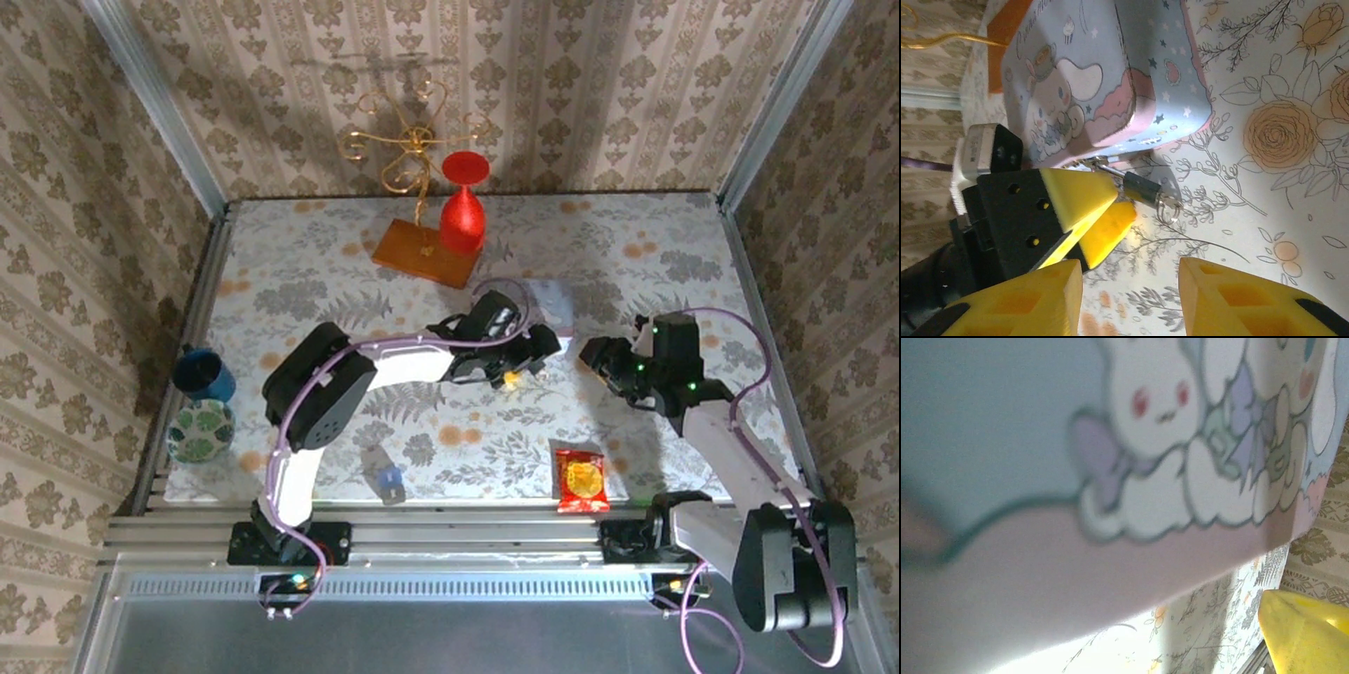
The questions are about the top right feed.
Input: What is the two-direction offset between the gripper axis and the pastel cartoon tin box at (1104, 77)? Use a full sentence.
Output: To aim the arm at the pastel cartoon tin box at (1104, 77), jog it 13 mm left and 54 mm up.
Input: Along the line the hand is pointing, how far ahead of the fingertips does the padlock at (1142, 187) lie? Use a full sentence.
Output: To be level with the padlock at (1142, 187), the gripper must still advance 111 mm.
Input: What lateral offset separates the padlock at (1142, 187) from the gripper's fingertips? Use a full sentence.
Output: Centering the tool tip on the padlock at (1142, 187) calls for a sideways translation of 12 mm right.
Input: What is the remaining forward travel for the fingers to reach the pastel cartoon tin box at (1104, 77)? Use a full sentence.
Output: Along where the gripper points, the separation between its tips and the pastel cartoon tin box at (1104, 77) is 84 mm.
